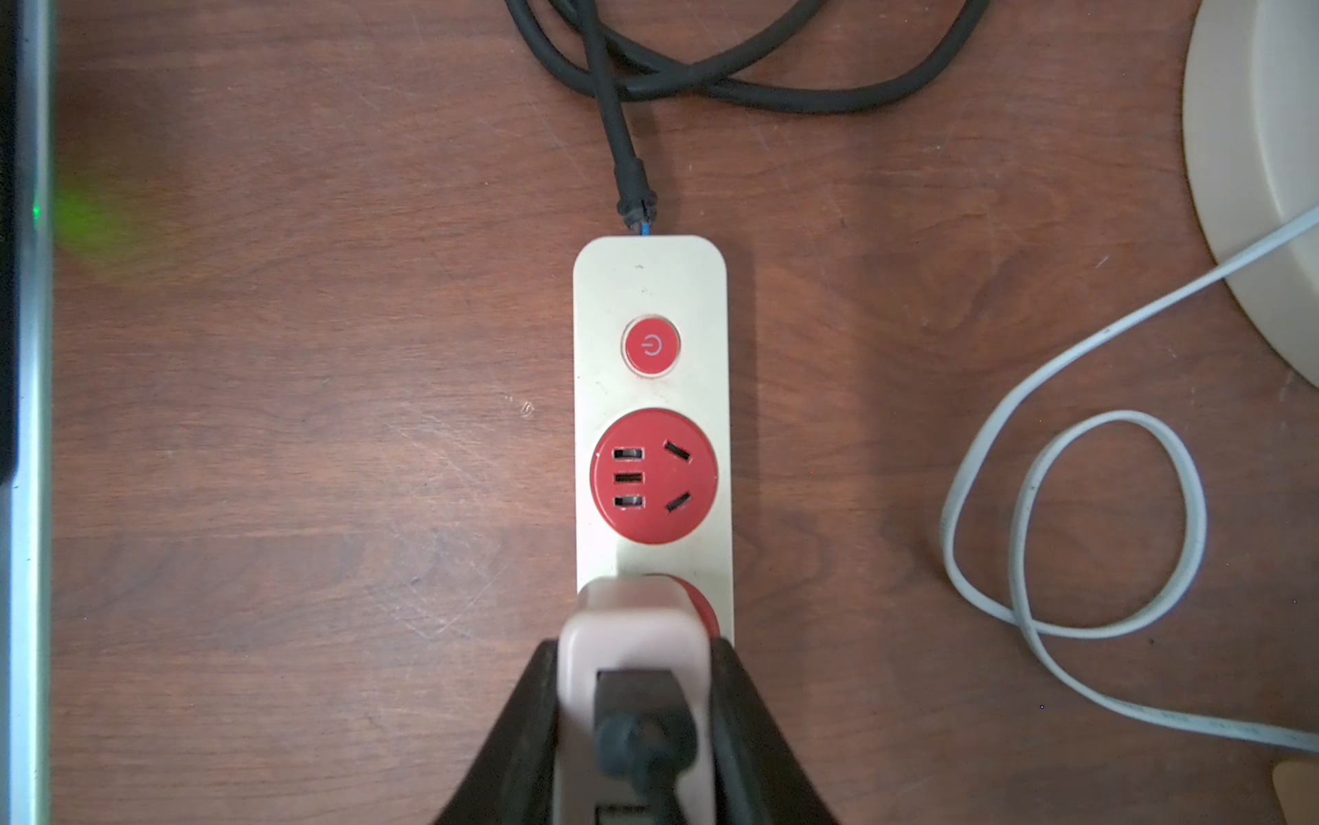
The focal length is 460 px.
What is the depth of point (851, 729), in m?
0.165
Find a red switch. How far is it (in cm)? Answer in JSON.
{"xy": [652, 345], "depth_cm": 13.6}
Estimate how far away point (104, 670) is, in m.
0.158
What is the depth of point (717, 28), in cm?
16.2
